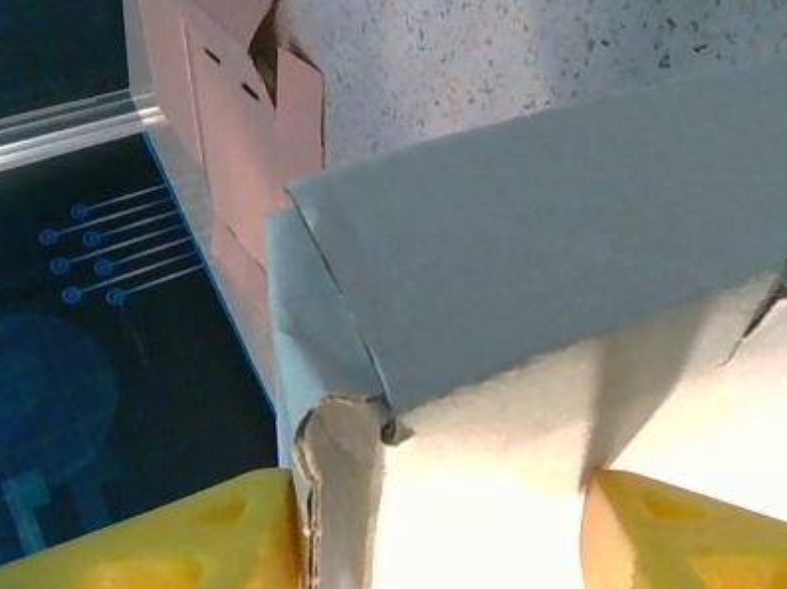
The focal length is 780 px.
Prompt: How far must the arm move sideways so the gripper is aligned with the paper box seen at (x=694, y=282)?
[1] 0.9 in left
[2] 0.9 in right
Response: 2

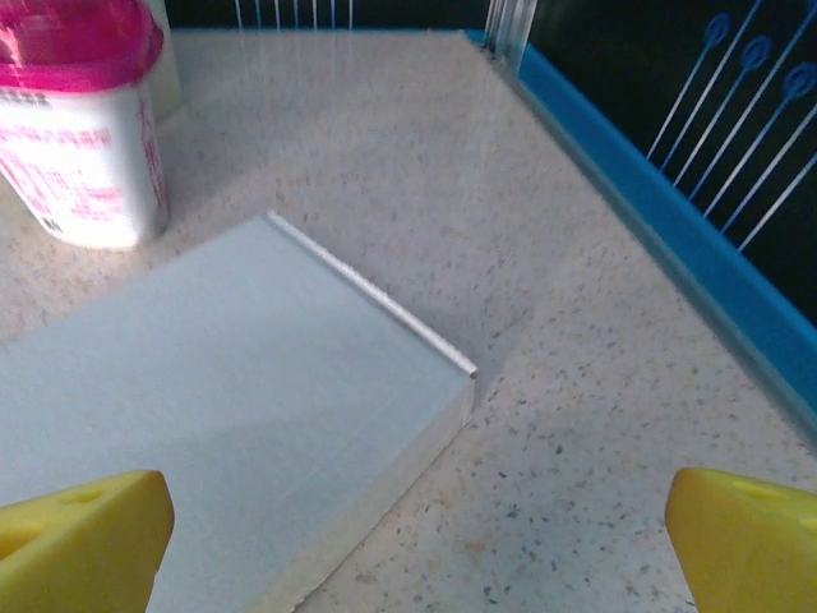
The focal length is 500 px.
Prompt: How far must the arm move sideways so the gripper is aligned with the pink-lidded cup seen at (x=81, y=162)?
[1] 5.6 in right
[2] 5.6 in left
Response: 2

